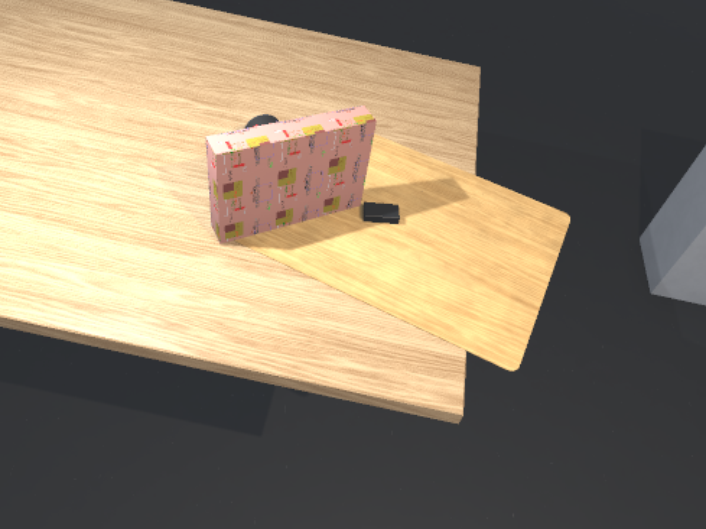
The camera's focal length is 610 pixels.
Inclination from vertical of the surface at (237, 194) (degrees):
0
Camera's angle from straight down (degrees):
41
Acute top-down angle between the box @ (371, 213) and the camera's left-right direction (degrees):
1
